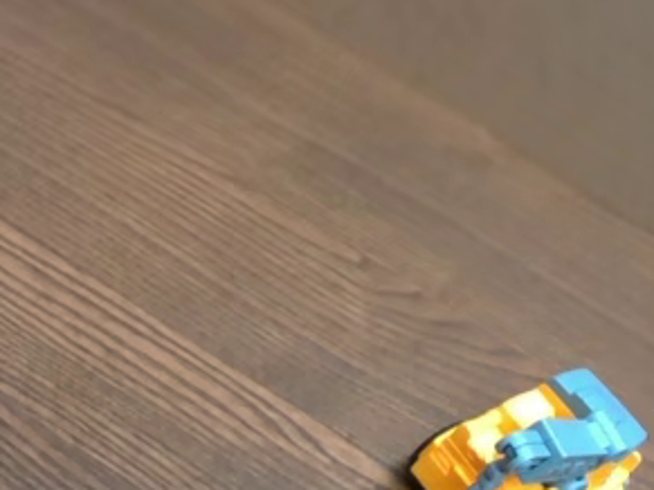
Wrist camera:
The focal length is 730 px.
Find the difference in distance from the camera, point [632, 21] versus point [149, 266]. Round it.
Estimated 18 centimetres.
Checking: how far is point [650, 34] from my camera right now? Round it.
About 52 centimetres from the camera.
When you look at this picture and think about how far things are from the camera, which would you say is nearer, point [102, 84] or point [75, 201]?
That would be point [75, 201].
